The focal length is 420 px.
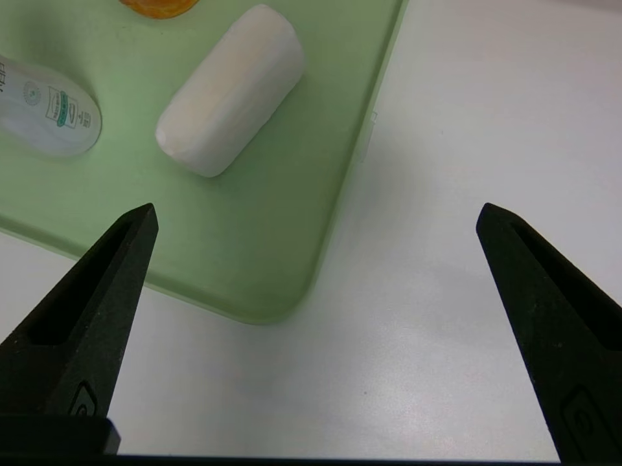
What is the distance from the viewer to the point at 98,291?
0.081 m

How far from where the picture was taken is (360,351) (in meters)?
0.247

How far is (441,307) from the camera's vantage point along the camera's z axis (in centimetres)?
24.4

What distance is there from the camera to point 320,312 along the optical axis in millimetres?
249

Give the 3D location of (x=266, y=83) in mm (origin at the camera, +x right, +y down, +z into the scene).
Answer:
(-22, -74, 208)

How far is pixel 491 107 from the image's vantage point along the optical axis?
245 millimetres

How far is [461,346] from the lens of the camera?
242 millimetres

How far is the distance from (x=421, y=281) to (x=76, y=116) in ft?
0.730

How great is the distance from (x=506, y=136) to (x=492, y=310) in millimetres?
98

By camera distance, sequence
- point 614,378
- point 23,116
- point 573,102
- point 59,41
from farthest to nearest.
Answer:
1. point 59,41
2. point 573,102
3. point 23,116
4. point 614,378

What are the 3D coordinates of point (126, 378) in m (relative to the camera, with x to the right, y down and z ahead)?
(-0.118, 0.093, 0.258)

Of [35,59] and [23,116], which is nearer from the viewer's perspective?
[23,116]

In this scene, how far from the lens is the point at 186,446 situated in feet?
0.833

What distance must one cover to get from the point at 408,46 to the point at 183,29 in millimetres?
139

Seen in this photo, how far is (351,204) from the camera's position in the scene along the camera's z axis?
0.820 feet

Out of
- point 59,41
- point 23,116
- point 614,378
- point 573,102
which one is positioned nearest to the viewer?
point 614,378

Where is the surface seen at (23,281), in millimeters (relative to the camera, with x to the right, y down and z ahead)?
(-193, 32, 266)

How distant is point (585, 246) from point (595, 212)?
1.9 cm

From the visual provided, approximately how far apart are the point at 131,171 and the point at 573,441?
255 mm

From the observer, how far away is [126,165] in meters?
0.260

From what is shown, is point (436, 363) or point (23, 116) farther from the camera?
point (436, 363)

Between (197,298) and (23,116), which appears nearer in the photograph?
(23,116)

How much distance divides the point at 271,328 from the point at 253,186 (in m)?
0.086
